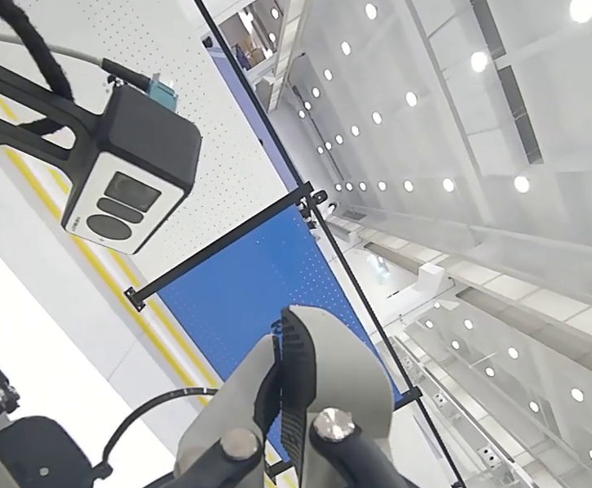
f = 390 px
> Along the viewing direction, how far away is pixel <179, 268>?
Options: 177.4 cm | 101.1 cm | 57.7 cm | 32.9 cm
177.4 cm
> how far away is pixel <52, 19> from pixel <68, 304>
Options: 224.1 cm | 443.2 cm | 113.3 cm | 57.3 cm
113.3 cm
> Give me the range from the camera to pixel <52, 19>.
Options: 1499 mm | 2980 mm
1499 mm
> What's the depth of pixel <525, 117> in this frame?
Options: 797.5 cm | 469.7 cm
469.7 cm
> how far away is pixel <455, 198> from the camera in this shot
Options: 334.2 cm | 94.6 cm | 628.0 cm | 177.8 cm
628.0 cm
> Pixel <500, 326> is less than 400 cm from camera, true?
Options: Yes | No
No
